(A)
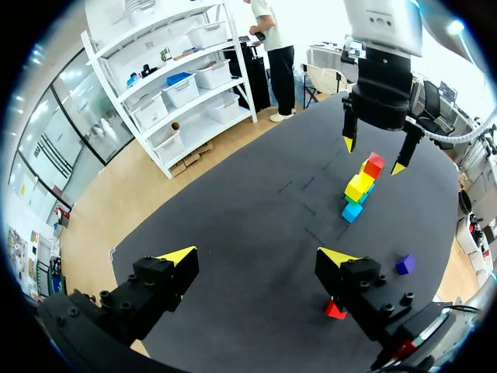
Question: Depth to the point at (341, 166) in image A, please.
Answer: 1.2 feet.

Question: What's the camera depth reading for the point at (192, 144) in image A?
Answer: 4.8 feet.

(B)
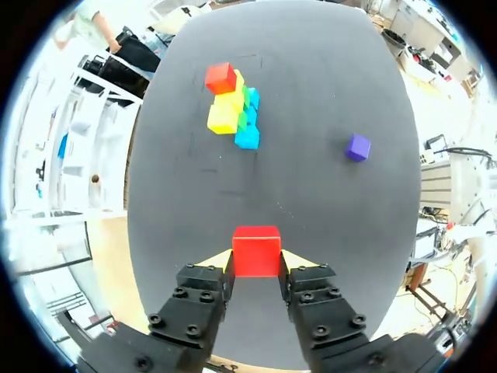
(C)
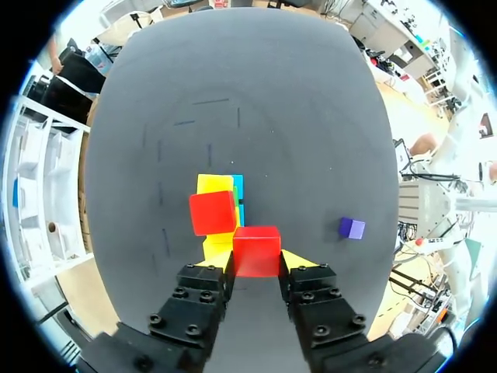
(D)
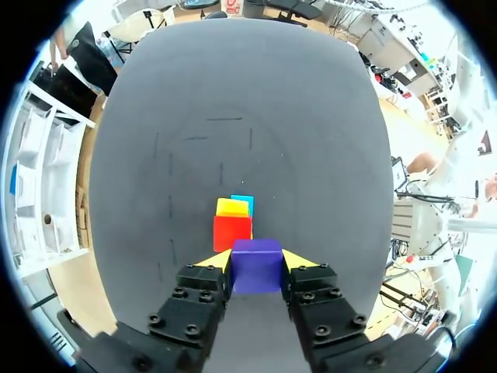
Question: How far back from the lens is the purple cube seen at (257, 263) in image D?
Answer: 0.3 feet.

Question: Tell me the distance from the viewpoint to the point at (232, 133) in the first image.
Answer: 5.5 feet.

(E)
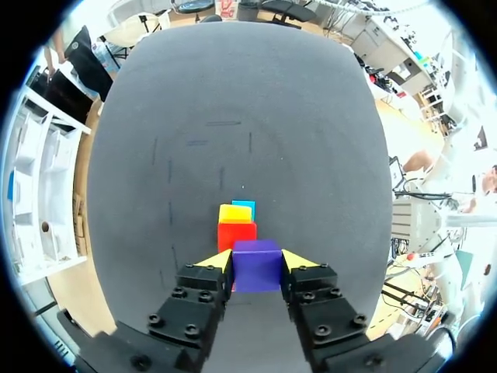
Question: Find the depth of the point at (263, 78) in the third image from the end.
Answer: 0.8 feet.

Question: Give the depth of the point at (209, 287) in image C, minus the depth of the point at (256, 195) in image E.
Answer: -0.6 feet.

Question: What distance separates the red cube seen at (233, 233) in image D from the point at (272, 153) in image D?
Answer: 0.5 feet.

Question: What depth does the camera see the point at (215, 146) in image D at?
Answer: 0.8 feet.

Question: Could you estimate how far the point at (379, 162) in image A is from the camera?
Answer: 0.7 feet.

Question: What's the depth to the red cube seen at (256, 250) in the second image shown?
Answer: 0.3 feet.

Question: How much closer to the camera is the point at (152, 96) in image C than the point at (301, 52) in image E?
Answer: 0.2 feet.

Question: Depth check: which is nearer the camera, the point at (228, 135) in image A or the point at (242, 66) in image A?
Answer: The point at (242, 66) in image A.

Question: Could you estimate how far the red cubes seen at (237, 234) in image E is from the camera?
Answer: 0.4 feet.

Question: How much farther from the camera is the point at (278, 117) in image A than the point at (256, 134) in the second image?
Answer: 4.6 feet.

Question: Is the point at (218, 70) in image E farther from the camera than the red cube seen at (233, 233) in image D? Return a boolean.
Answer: True

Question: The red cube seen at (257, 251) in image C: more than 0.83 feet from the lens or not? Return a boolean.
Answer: False

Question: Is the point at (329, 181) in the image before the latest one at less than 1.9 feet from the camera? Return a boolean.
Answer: True

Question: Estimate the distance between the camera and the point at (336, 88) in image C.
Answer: 0.8 feet.

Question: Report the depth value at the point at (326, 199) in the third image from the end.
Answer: 0.8 feet.

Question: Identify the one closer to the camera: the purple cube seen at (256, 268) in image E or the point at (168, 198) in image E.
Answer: The purple cube seen at (256, 268) in image E.

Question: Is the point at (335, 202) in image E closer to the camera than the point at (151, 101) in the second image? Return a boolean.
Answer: True

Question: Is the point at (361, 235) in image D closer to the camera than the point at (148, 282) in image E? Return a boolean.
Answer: False

